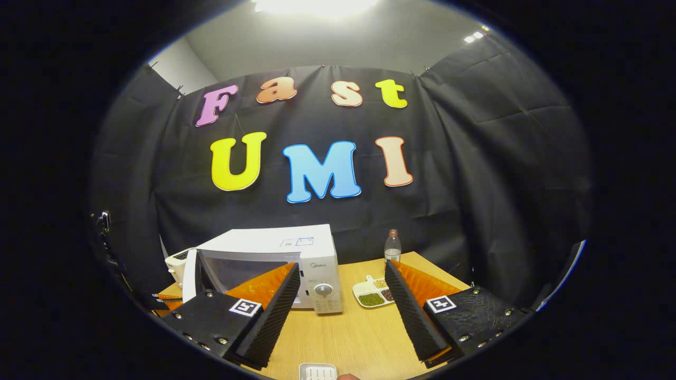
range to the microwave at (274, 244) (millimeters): 421
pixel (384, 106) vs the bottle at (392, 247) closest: bottle at (392, 247)
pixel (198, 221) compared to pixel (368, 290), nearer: pixel (368, 290)
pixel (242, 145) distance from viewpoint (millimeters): 704
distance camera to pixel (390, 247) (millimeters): 560
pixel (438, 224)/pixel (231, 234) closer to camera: pixel (231, 234)
